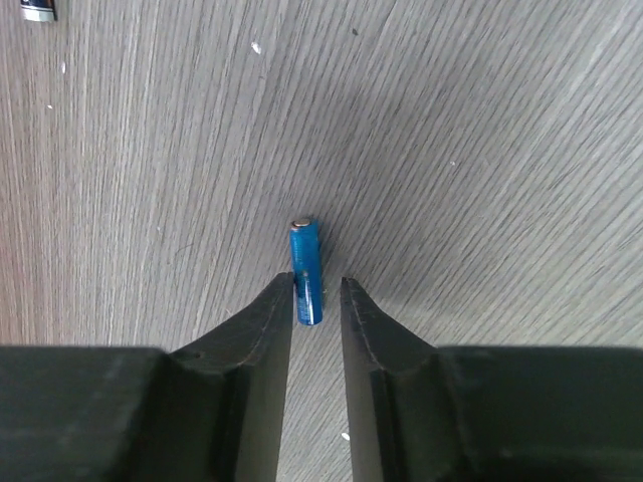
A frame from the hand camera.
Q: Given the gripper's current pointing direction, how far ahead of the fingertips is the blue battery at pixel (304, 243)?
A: The forward offset of the blue battery at pixel (304, 243) from the gripper's fingertips along the gripper's pointing direction is 0.7 centimetres.
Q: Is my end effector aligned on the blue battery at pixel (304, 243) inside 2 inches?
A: yes
